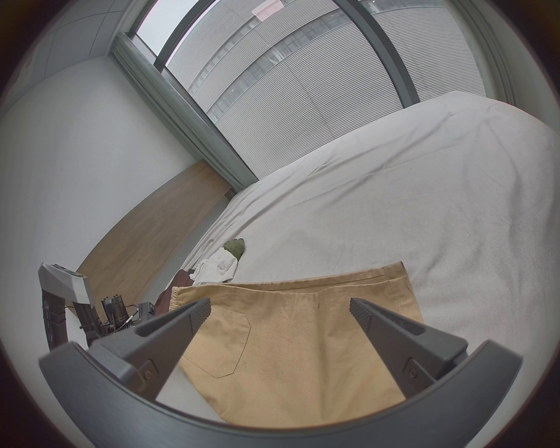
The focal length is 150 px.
90 inches: is the point at (x=164, y=162) farther than that from the camera?
Options: Yes | No
No
Give me the range from the camera to the point at (x=232, y=117).
Options: 76.7 inches | 41.4 inches
41.4 inches
Camera distance of the point at (x=258, y=358)?
Options: 3.1 inches | 6.6 inches
6.6 inches
How far back from the lens is the point at (x=369, y=177)?
Options: 4.7 inches | 9.8 inches | 14.0 inches | 6.8 inches
14.0 inches
